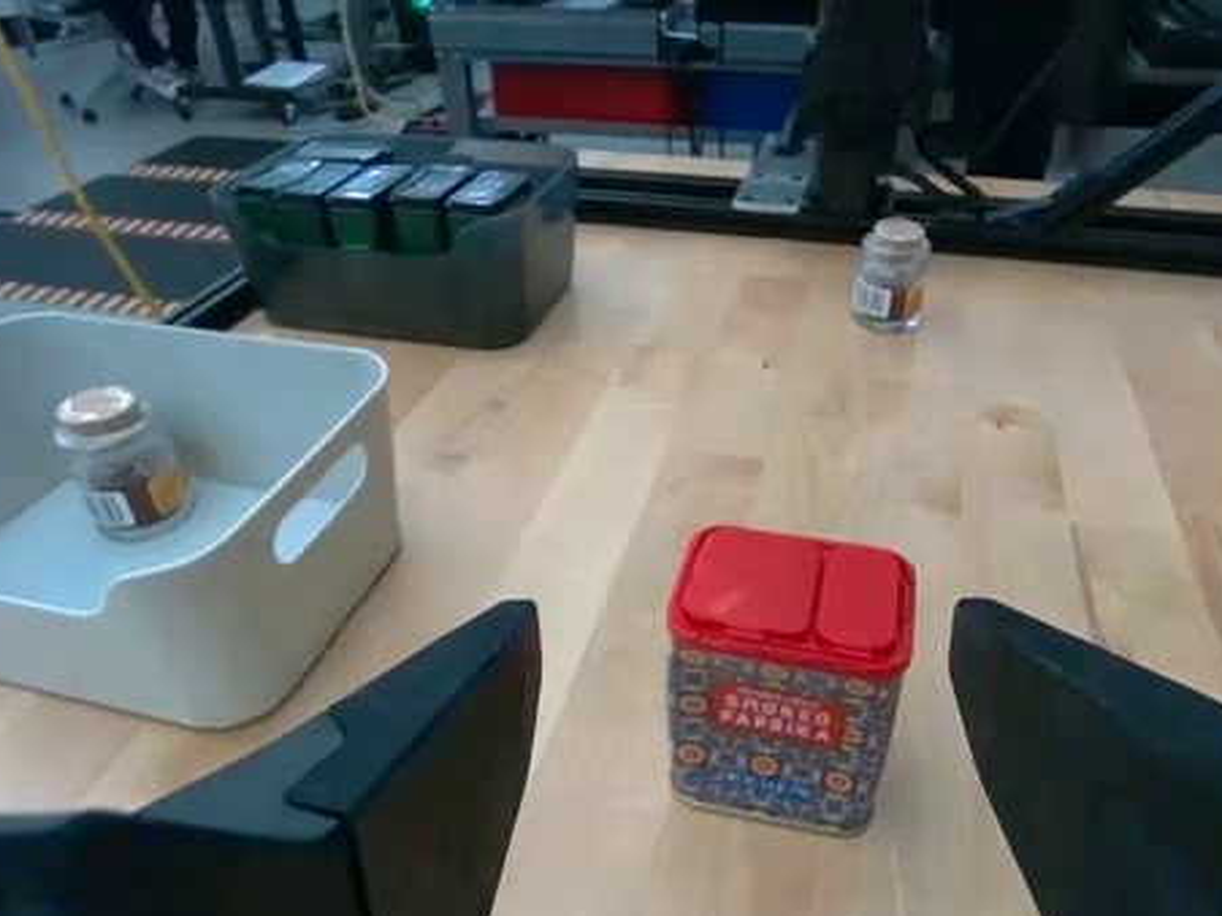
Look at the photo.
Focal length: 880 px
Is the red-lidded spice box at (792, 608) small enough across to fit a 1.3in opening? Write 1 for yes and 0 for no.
0

